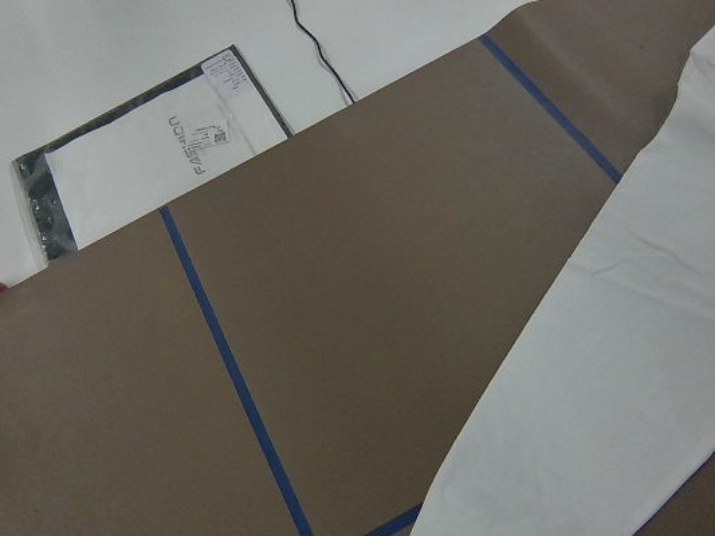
Question: What is the true 3D distance from pixel column 212, row 126 to pixel column 491, row 322 in centimetres? Round it.
Answer: roughly 50 cm

Question: Pixel column 491, row 322 nearer to the lens than pixel column 175, row 121? Yes or no?
Answer: yes

Question: Which has the larger depth value, pixel column 537, row 483 or pixel column 212, row 126?
Answer: pixel column 212, row 126

Question: Pixel column 250, row 40 is how far from the camera in centimetres? Round it.
Answer: roughly 91 cm

Question: Distance of pixel column 616, row 310 from the lens in centimetres? Round it.
Answer: roughly 54 cm

Question: what is distance of pixel column 526, row 279 to the camera
Report lengths in centimetres. Round it.
Answer: roughly 56 cm

Question: need distance pixel column 616, row 310 to pixel column 526, row 279
Report lengths in centimetres. Round it.
Answer: roughly 8 cm

